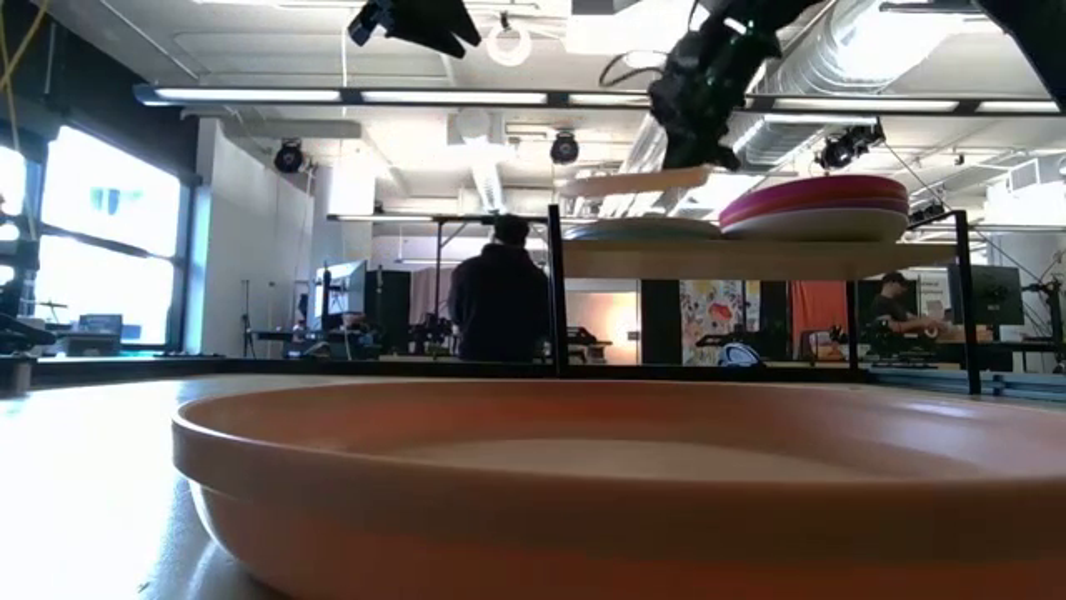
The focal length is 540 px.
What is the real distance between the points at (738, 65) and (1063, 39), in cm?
30.7
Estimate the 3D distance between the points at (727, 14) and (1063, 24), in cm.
33.3
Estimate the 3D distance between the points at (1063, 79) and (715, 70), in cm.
33.8
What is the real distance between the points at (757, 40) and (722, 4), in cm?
6.4
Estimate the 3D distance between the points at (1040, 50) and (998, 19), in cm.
4.5
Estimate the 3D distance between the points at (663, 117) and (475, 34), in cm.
32.0
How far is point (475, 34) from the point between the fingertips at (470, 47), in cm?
1.9
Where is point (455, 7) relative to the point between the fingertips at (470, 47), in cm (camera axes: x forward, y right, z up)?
-3.9, -1.0, 2.0
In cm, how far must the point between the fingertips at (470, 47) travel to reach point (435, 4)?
7.0
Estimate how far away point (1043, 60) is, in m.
0.439
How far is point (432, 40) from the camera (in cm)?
54.6
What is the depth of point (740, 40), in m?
0.677
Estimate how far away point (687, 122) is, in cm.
67.7
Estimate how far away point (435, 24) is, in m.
0.550
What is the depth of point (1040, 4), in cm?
44.4
